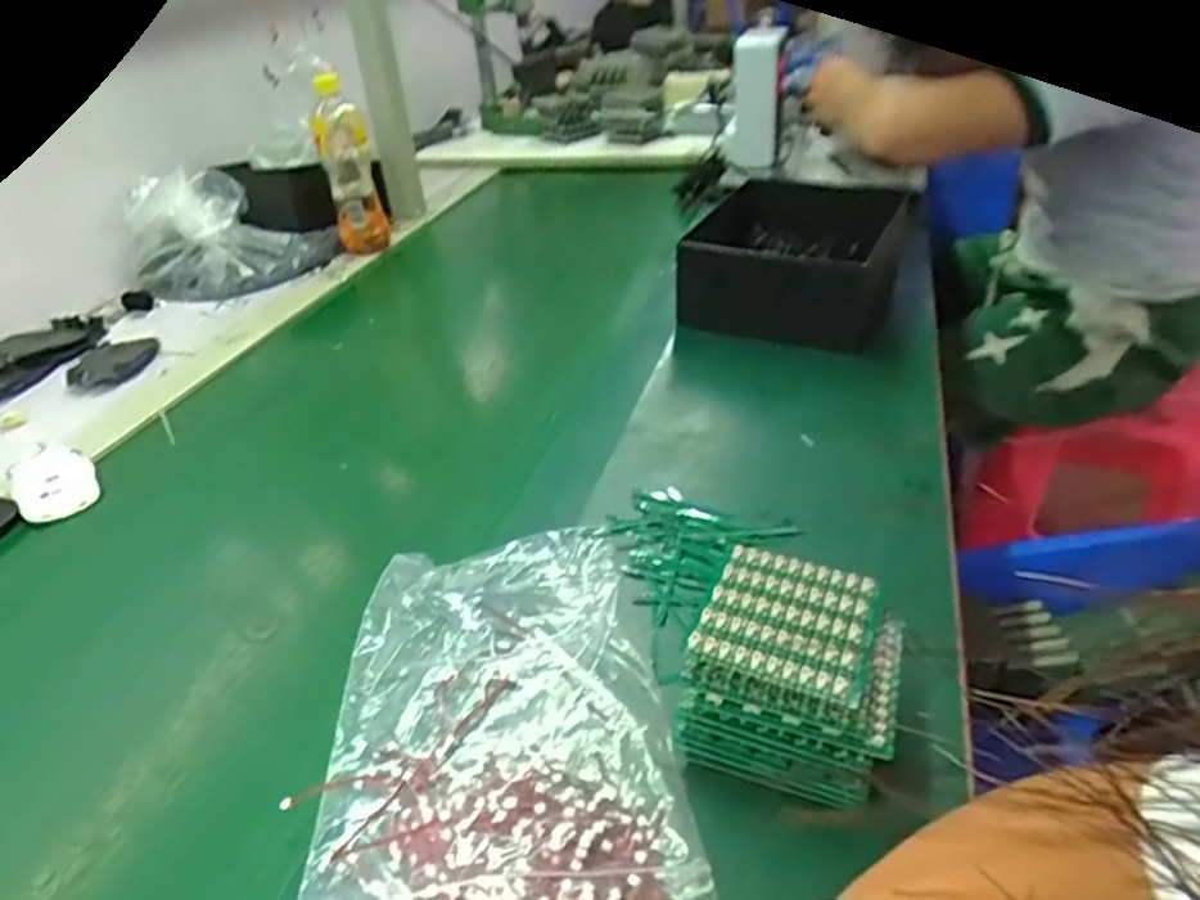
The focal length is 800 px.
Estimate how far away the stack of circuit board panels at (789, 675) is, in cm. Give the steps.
Edge pixels: (827, 565), (769, 788)
Actual size: about 11.5 cm
Apparent size = sqrt((827 - 769)^2 + (788 - 565)^2) = 230 px
Depth = focal length * actual size / apparent size = 800 * 11.5 / 230 = 40.0 cm
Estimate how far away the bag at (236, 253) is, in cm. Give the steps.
Edge pixels: (130, 230), (335, 230)
Actual size: about 26.5 cm
Apparent size = 335 - 130 = 205 px
Depth = focal length * actual size / apparent size = 800 * 26.5 / 205 = 103.4 cm
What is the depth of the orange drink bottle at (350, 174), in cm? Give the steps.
Edge pixels: (324, 70), (370, 254)
Actual size: about 24.8 cm
Apparent size = sqrt((370 - 324)^2 + (254 - 70)^2) = 190 px
Depth = focal length * actual size / apparent size = 800 * 24.8 / 190 = 104.4 cm
